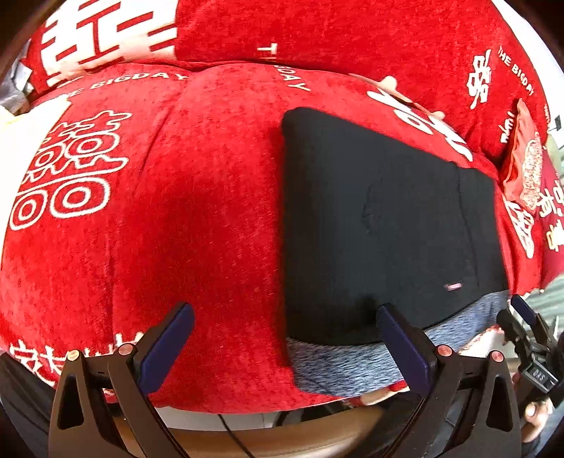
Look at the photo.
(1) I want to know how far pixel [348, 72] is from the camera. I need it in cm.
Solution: 32.6
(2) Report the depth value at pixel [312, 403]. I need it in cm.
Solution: 17.1
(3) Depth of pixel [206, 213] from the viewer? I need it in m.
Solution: 0.167
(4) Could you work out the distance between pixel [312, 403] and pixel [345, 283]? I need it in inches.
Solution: 5.8
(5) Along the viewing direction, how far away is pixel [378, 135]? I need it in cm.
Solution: 15.3
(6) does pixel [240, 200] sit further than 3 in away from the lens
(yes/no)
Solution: Yes.
